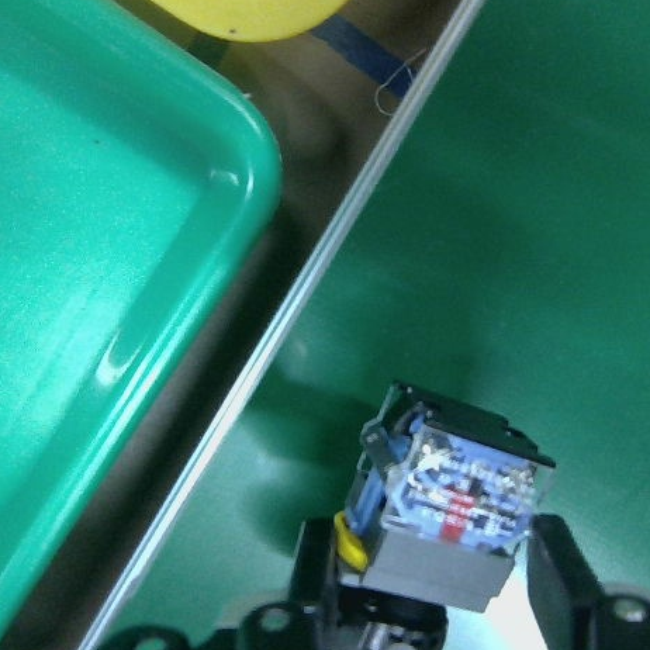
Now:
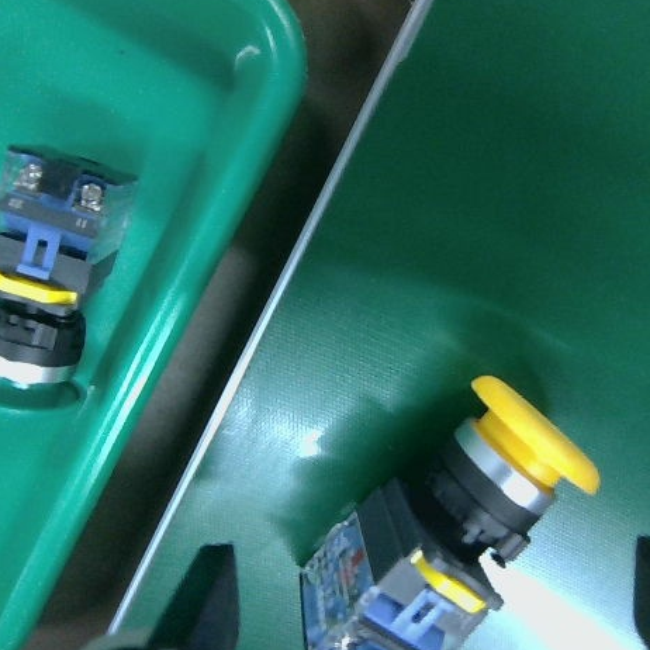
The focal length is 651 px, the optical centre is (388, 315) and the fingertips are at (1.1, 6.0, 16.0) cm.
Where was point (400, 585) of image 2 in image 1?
out of view
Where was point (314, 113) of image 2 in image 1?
[288, 212]
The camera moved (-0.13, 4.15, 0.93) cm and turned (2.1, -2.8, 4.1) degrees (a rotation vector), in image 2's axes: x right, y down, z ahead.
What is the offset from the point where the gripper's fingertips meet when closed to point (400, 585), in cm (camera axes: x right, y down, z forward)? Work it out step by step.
In image 1: out of view, so can't triangulate
Depth by eye: about 15.1 cm
Right of the camera = (x - centre x) * depth / focal length = (400 - 388) * 15.1 / 651 = 0.3 cm
Down from the camera = (y - centre y) * depth / focal length = (585 - 315) * 15.1 / 651 = 6.3 cm
From the fingertips = (right, down, depth) - fingertips = (0.3, 6.3, 15.1) - (1.1, 6.0, 16.0) = (-0.8, 0.3, -0.9) cm
Would the fingertips close on that exact spot? yes
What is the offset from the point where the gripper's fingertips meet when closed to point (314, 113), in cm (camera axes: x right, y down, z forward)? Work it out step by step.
In image 1: (288, 212)
Lens distortion: small
Without the rotation = (288, 212) rotated by (-2.1, 2.8, -4.1) degrees = (315, 243)
Parallax in y = 243 - 113 = 130 px
Pixels from centre = 243 - 315 = -72 px
Depth = (focal length * move down - pixels from centre * move ahead) / parallax = (651 * 4.15 - (-72) * 0.93) / 130 = (2701.65 - (-66.96)) / 130 = 2768.61 / 130 = 21.3 cm
Right of the camera = (x - centre x) * depth / focal length = (314 - 388) * 21.3 / 651 = -2.4 cm
Down from the camera = (y - centre y) * depth / focal length = (113 - 315) * 21.3 / 651 = -6.6 cm
From the fingertips = (right, down, depth) - fingertips = (-2.4, -6.6, 21.3) - (1.1, 6.0, 16.0) = (-3.5, -12.6, 5.3) cm
Would the fingertips close on that exact spot? no
